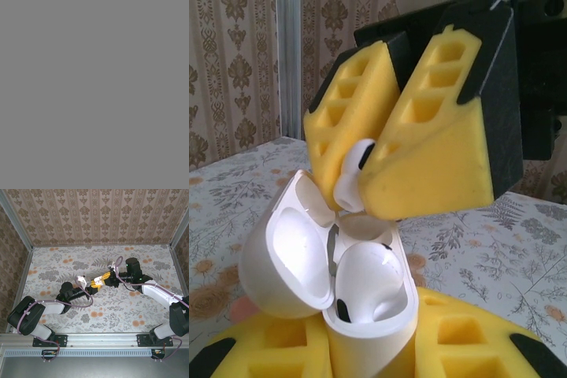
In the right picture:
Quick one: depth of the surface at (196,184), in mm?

About 518 millimetres.

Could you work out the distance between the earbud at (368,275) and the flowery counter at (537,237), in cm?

About 49.0 centimetres.

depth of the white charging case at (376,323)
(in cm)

About 6.1 centimetres.

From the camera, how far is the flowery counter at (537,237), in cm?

About 48.2 centimetres.

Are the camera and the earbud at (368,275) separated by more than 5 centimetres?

Yes.

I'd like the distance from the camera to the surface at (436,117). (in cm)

About 8.2 centimetres.

